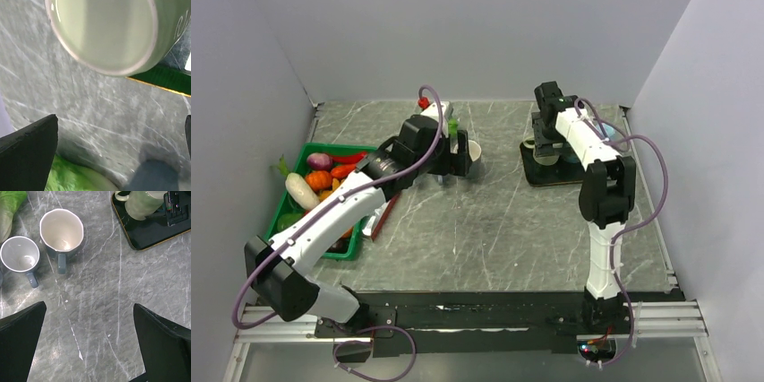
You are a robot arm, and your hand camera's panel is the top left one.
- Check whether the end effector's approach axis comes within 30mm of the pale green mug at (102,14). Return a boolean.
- False
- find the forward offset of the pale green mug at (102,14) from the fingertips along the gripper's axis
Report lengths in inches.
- 1.0in.
